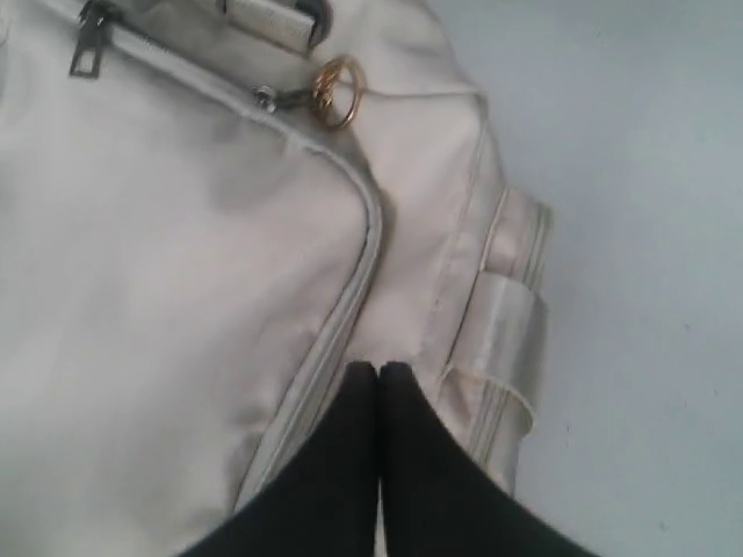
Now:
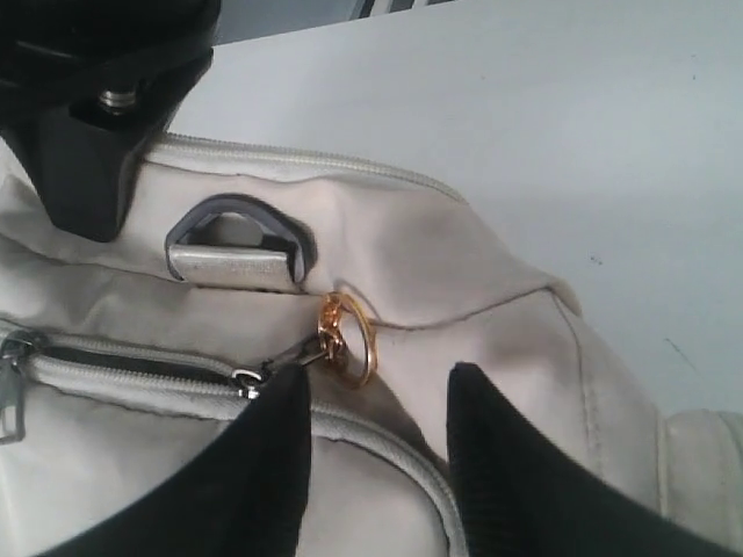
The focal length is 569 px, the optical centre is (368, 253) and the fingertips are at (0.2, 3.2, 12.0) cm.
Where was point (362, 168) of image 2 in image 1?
out of view
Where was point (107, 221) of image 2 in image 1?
out of view
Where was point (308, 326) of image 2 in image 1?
[306, 82]
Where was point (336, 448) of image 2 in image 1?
[315, 158]
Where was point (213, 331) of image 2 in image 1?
[241, 58]
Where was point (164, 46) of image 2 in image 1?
out of view
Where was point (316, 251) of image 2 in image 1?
[330, 29]
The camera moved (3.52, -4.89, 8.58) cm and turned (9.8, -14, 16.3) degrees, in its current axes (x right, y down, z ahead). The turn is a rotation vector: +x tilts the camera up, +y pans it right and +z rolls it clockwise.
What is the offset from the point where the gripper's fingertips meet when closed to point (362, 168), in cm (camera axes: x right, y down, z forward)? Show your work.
Same point in image 1: out of view, so can't triangulate
Depth ≈ 16.8 cm
Right of the camera = (x − centre x) × depth / focal length = (362 − 368) × 16.8 / 569 = -0.2 cm
Down from the camera = (y − centre y) × depth / focal length = (168 − 253) × 16.8 / 569 = -2.5 cm
From the fingertips = (right, down, depth) − fingertips = (-0.2, -2.5, 16.8) − (0.2, 3.2, 12.0) = (-0.4, -5.7, 4.8) cm
If I closed now, would that point be between the fingertips? no
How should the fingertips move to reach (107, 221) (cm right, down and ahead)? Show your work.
Same point in image 1: out of view, so can't triangulate
Depth ≈ 18.3 cm
Right of the camera = (x − centre x) × depth / focal length = (107 − 368) × 18.3 / 569 = -8.4 cm
Down from the camera = (y − centre y) × depth / focal length = (221 − 253) × 18.3 / 569 = -1.0 cm
From the fingertips = (right, down, depth) − fingertips = (-8.4, -1.0, 18.3) − (0.2, 3.2, 12.0) = (-8.6, -4.2, 6.3) cm
If I closed now, would that point be between the fingertips? no
